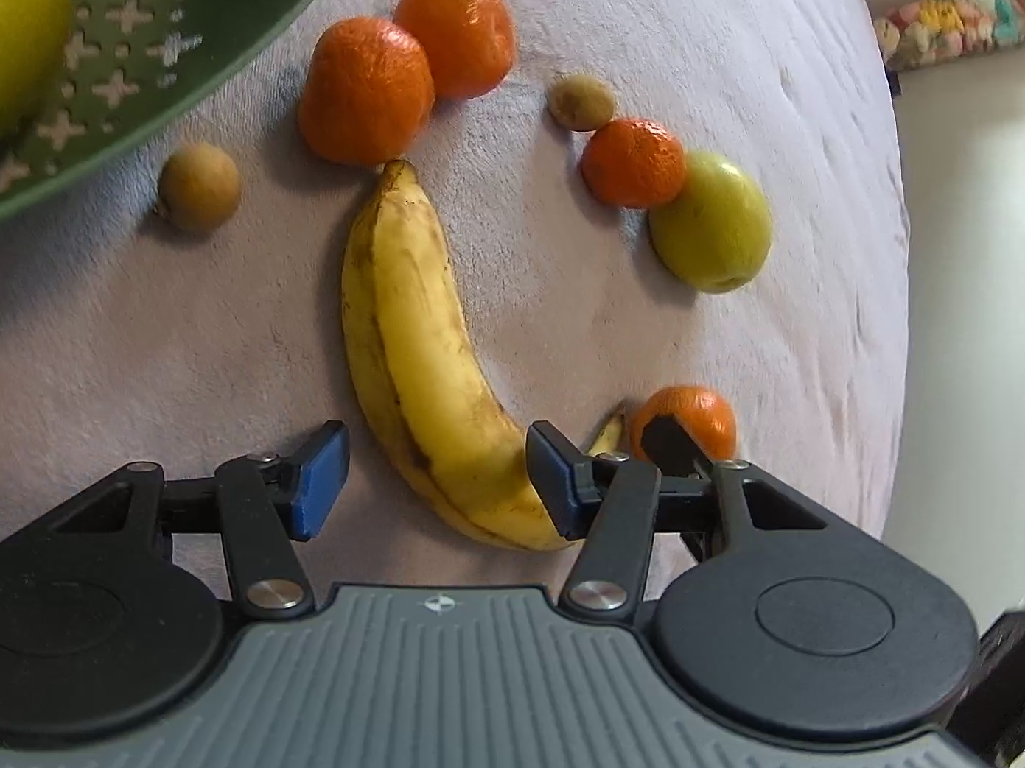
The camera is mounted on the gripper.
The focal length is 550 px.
Which way, rightward or leftward in the camera's view, must the green apple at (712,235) be slid to knock into the yellow-green fruit at (200,185)? Return JSON.
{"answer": "leftward"}
Suppose a radar at the camera lens pinged once. Would the echo off the banana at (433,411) arrive before the echo off the green apple? Return JSON.
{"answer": "yes"}
Of the yellow-green fruit at (200,185) and the green apple, how many sit further left in the photo than the green apple: none or one? Return JSON.
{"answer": "one"}
In a re-render with exponential distance fog, which would show stronger contrast, the green apple or the yellow-green fruit at (200,185)? Return JSON.
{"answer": "the yellow-green fruit"}
